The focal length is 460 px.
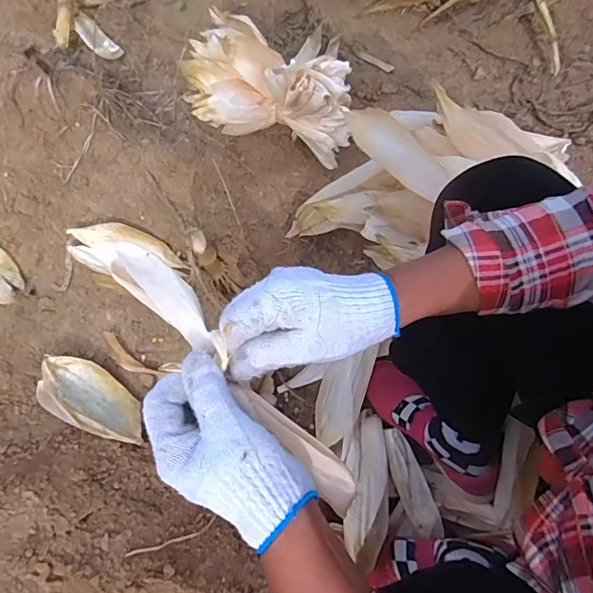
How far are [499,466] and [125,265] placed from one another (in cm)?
55.0

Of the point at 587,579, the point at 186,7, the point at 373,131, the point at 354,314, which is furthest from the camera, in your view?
the point at 186,7

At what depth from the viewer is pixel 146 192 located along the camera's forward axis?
859 mm

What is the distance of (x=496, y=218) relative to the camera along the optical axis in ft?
1.26

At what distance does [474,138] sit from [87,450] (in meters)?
0.74

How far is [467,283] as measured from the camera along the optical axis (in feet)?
1.12

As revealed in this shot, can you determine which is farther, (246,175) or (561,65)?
(561,65)

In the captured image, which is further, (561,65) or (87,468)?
(561,65)

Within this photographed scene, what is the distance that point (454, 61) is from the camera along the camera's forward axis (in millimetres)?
1010

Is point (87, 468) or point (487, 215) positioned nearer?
point (487, 215)

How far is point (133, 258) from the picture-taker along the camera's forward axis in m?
0.41

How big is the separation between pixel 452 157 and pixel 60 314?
2.361 feet

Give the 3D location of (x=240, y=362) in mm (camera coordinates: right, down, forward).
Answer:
(-39, 46, 326)

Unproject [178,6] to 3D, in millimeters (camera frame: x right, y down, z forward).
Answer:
(-281, -690, 1098)

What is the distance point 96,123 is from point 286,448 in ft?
2.56

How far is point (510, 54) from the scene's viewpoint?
1.00 m

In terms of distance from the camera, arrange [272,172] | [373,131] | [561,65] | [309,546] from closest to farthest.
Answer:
1. [309,546]
2. [373,131]
3. [272,172]
4. [561,65]

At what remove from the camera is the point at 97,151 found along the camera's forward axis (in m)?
0.88

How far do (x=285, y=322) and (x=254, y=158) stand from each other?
0.57 meters

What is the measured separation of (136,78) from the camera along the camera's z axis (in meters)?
0.90

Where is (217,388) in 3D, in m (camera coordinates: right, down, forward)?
(-0.053, 0.062, 0.308)

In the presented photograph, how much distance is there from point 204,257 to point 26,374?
15.52 inches

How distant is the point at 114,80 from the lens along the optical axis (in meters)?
0.89
